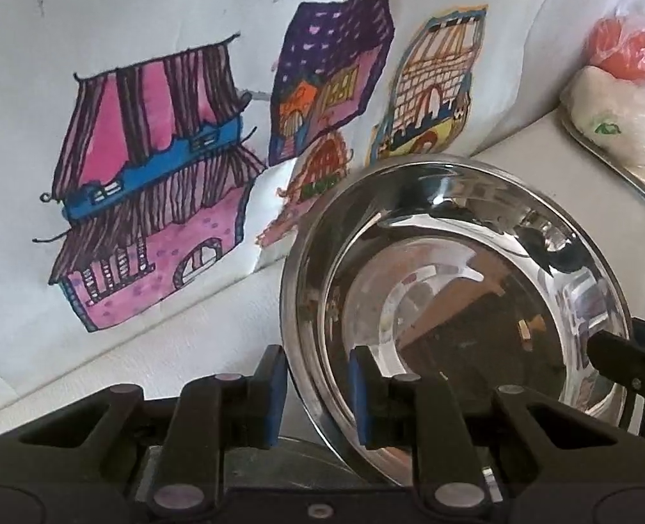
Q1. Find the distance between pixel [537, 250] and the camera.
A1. 22.0 centimeters

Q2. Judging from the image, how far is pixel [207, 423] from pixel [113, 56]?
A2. 8.1 centimeters

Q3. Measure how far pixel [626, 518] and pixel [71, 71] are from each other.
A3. 12.9 centimeters

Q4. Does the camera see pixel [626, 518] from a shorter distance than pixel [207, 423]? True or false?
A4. true

